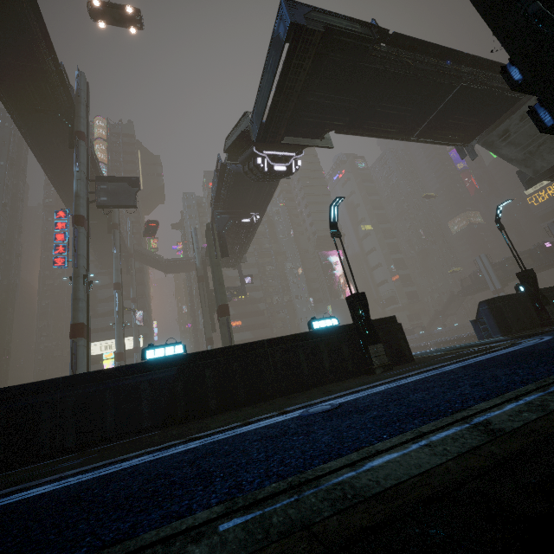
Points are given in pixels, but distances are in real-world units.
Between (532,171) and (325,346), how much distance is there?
84.5 ft

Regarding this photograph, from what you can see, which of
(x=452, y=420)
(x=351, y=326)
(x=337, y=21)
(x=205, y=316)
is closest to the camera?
(x=452, y=420)

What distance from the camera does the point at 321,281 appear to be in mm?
76000

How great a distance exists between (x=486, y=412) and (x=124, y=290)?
66.0 meters

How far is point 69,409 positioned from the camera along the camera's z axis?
739 centimetres

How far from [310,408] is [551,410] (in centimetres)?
392

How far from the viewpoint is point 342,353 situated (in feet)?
34.2

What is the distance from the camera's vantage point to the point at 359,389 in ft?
21.8

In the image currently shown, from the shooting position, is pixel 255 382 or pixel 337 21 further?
pixel 337 21

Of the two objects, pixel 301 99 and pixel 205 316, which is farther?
pixel 205 316

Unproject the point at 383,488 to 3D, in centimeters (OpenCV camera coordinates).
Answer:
(70, 138, 181)

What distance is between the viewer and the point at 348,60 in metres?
13.5

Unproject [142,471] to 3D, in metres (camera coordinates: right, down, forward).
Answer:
(-1.77, 2.56, 3.65)

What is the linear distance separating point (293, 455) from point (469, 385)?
3.11 metres

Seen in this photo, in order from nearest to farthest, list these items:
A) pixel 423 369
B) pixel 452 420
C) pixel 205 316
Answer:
pixel 452 420 → pixel 423 369 → pixel 205 316

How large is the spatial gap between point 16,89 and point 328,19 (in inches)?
1140

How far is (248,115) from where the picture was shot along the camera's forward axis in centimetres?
1702

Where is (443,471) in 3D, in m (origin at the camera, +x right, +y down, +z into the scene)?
(1.05, 1.22, 1.74)

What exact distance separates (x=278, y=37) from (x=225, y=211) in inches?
664

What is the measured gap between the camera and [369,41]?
1288 centimetres

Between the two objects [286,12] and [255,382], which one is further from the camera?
[286,12]

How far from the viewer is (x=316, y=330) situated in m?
10.6

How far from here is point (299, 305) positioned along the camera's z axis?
71.5 metres
